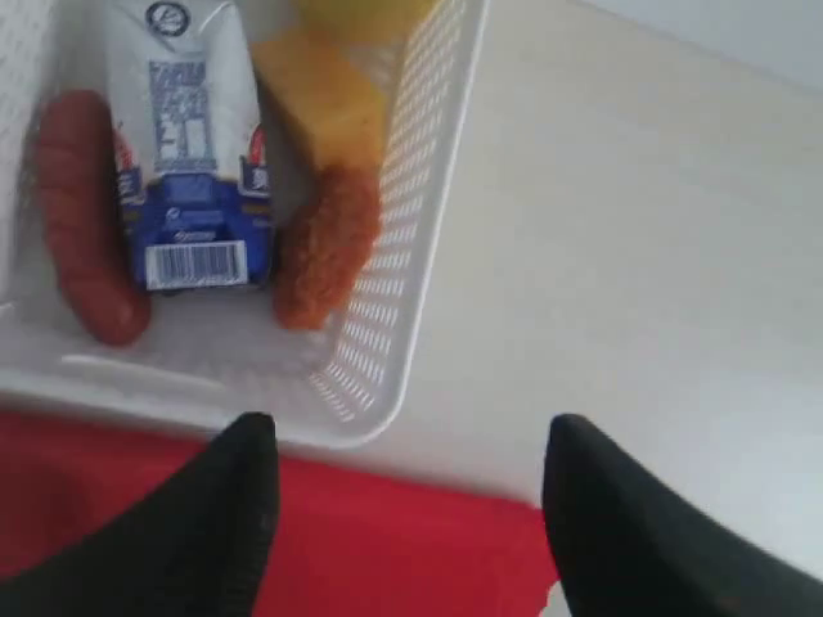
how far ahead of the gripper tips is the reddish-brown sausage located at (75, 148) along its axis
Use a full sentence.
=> Depth-wise, along the approach, the reddish-brown sausage located at (75, 148) lies in front of the fingers by 12.5 centimetres.
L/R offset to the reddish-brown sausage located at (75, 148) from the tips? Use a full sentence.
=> Measured sideways from the fingers, the position of the reddish-brown sausage located at (75, 148) is 11.6 centimetres left.
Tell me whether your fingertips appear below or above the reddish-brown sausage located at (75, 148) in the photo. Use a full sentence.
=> In the photo, the fingertips are below the reddish-brown sausage located at (75, 148).
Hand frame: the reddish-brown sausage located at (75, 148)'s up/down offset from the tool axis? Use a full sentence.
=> According to the wrist camera, the reddish-brown sausage located at (75, 148) sits relative to the claw's center line at 4.0 centimetres up.
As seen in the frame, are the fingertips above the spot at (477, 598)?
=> Yes.
